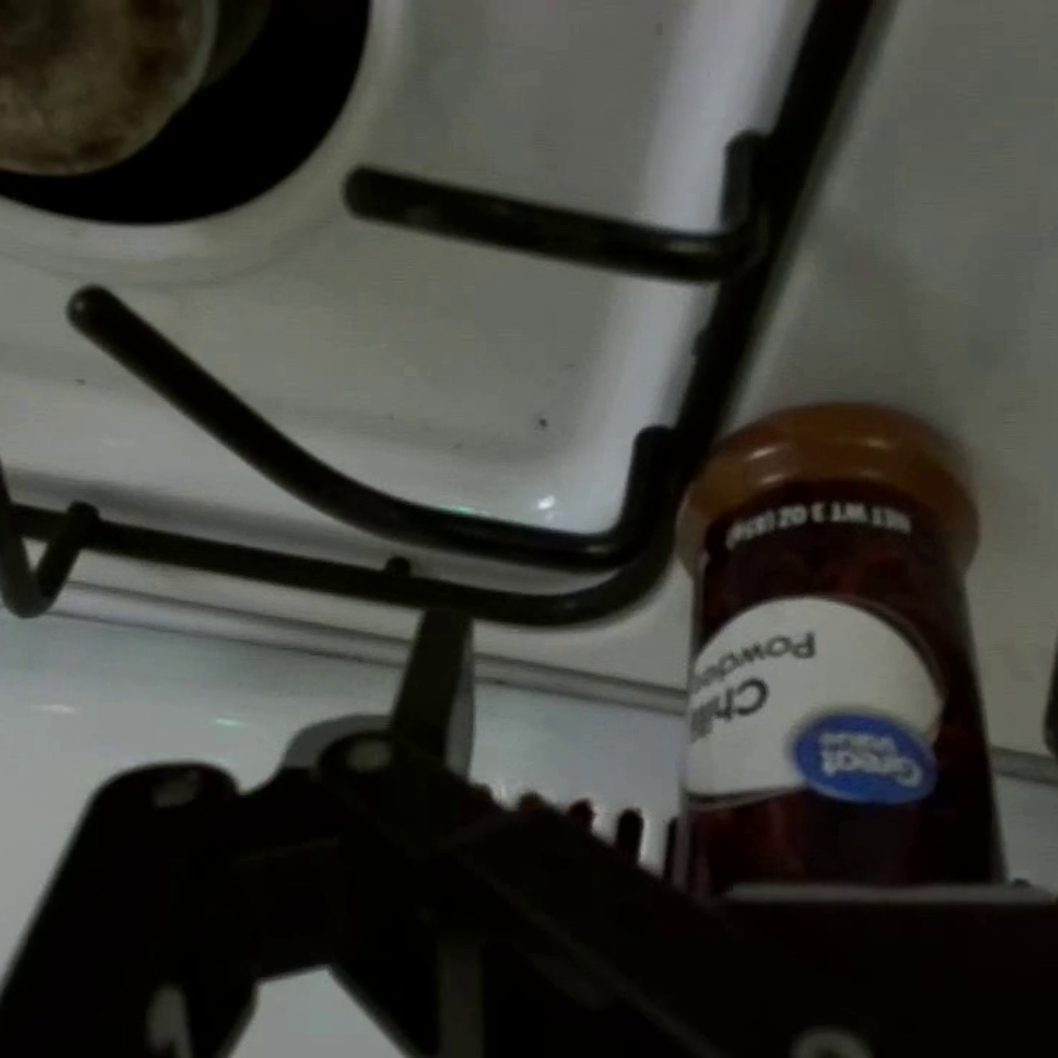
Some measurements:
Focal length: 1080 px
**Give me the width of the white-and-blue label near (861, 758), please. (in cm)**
1.1 cm.

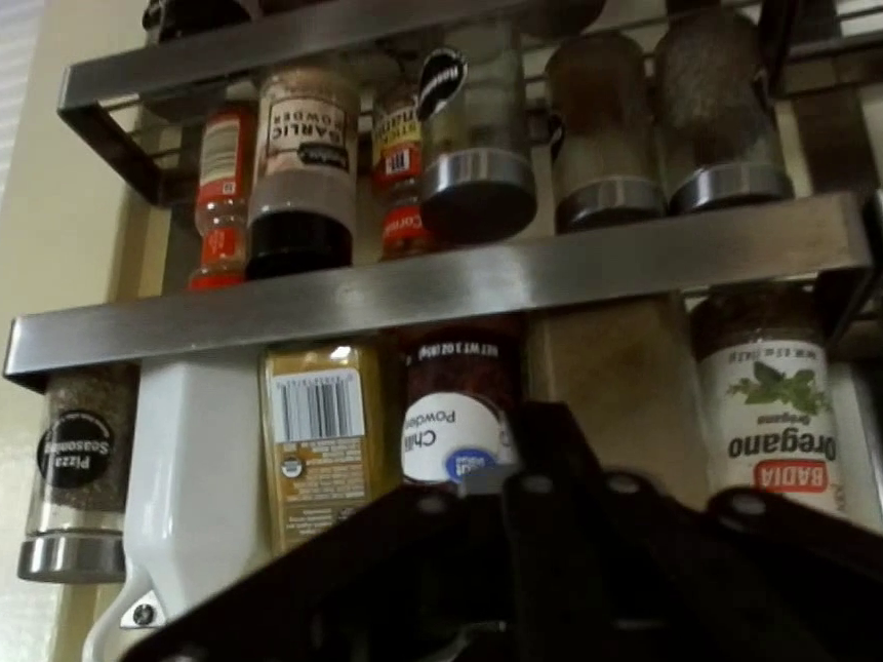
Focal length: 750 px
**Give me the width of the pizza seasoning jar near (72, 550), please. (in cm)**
3.3 cm.

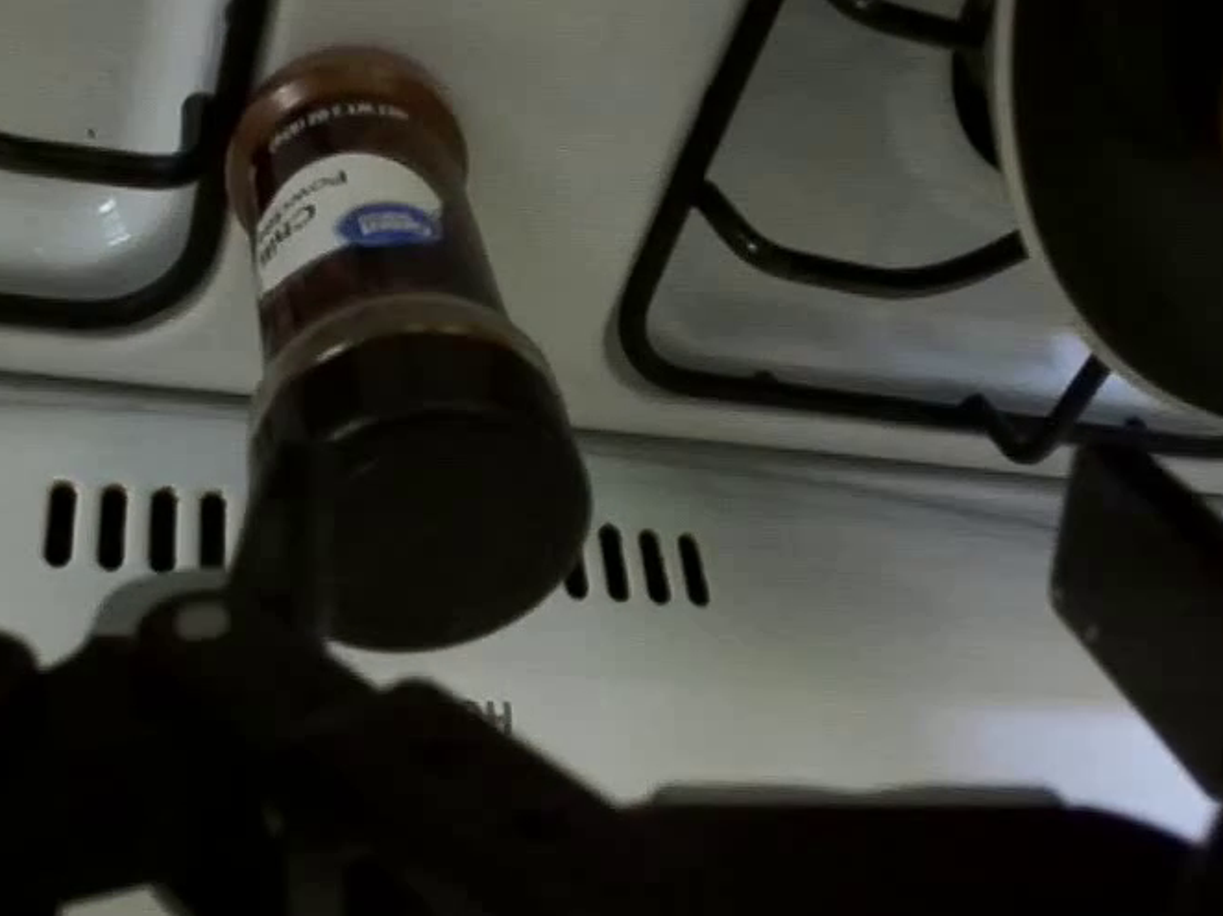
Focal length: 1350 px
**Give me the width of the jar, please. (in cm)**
3.8 cm.

